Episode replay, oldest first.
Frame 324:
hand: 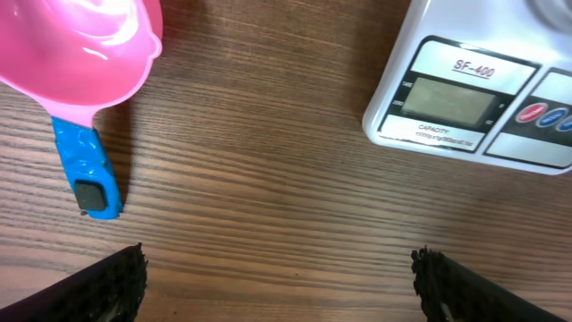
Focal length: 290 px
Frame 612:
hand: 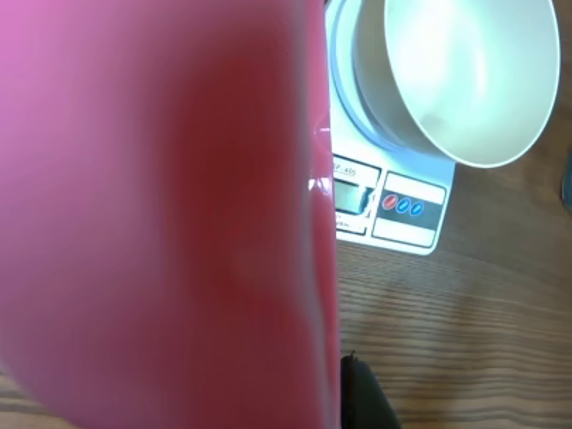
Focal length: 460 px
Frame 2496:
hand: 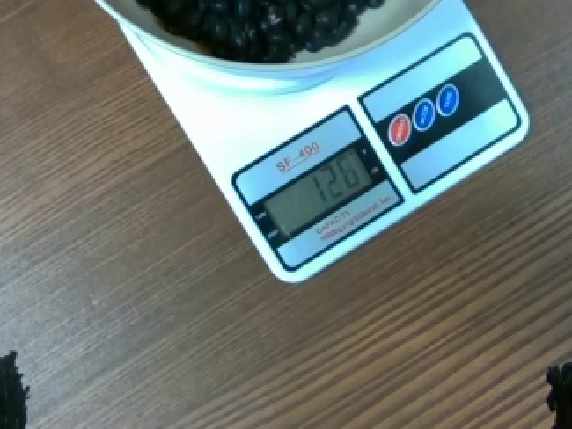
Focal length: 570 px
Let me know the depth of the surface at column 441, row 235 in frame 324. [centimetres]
23.6
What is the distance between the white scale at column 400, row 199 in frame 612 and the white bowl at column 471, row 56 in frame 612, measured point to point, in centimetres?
13.1
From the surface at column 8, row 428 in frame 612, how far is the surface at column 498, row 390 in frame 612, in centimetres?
43.0
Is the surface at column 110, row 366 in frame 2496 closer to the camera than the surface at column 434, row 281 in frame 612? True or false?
True.
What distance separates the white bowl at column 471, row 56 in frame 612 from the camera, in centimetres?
36.4
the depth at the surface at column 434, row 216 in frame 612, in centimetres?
38.8
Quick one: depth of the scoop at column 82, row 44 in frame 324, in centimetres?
13.4
